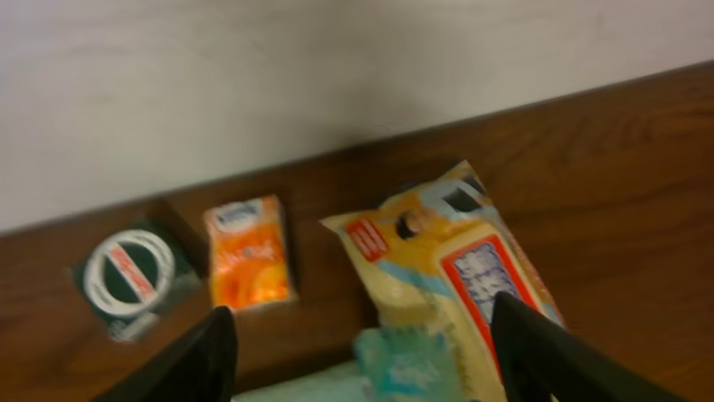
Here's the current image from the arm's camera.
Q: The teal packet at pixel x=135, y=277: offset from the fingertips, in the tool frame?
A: left 14.6 cm, down 7.6 cm, forward 12.4 cm
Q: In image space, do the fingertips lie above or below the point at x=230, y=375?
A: above
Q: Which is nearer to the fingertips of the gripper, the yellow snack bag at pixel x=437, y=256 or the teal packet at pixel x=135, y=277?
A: yellow snack bag
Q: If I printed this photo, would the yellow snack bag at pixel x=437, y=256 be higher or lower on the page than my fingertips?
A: higher
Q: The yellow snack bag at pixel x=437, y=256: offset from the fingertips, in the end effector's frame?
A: right 5.1 cm, down 5.2 cm, forward 11.5 cm
